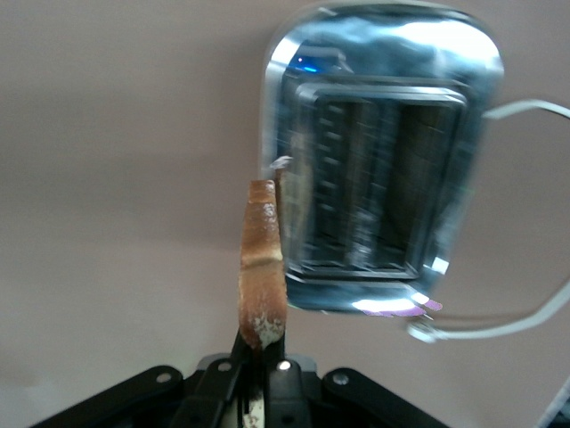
the point at (523, 52) camera range: 37.2 cm.
the point at (138, 210) distance from lens: 47.4 cm.
the point at (528, 59) camera range: 37.6 cm.
depth difference (the point at (275, 253) farther than the point at (344, 389)): 4.2 cm.
farthest of the point at (420, 112) and the point at (196, 357): The point at (196, 357).
